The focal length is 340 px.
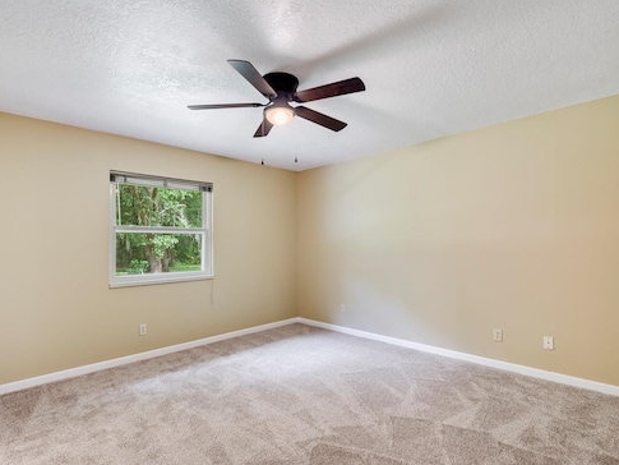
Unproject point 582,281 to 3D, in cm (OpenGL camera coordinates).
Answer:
(230, -42, -287)

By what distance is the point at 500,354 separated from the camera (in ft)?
10.8

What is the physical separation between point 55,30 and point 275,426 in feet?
8.88

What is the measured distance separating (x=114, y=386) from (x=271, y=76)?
9.42 feet

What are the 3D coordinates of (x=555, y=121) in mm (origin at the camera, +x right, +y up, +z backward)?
(2160, 960, -3048)

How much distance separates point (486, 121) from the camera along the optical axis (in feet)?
10.9

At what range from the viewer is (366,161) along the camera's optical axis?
4487 millimetres

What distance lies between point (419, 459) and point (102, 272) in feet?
10.6

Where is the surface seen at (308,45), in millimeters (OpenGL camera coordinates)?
(-11, 1085, -2012)

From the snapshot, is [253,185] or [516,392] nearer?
[516,392]

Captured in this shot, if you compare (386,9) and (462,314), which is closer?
(386,9)

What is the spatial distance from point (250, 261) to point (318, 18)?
3400 millimetres

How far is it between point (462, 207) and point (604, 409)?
2.02 m

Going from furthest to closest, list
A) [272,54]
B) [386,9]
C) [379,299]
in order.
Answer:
[379,299] > [272,54] > [386,9]

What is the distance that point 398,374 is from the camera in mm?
3130

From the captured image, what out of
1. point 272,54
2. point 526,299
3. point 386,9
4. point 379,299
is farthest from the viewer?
point 379,299

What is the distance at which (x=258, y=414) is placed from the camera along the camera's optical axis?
2.39 m

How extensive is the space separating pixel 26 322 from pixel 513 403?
4.11m

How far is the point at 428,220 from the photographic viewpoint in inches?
153

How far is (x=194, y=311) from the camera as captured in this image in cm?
407

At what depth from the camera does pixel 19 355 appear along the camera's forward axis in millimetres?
2823

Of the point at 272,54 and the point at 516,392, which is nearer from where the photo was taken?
the point at 272,54

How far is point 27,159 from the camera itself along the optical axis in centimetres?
295
